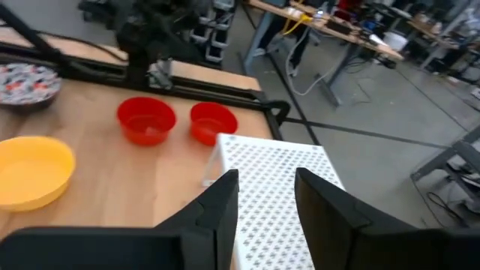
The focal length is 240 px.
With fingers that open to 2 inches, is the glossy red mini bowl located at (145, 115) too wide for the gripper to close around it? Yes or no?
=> Yes.
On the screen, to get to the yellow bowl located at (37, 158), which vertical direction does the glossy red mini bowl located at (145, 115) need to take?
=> Down.
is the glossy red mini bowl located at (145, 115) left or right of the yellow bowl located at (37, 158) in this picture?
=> Right.
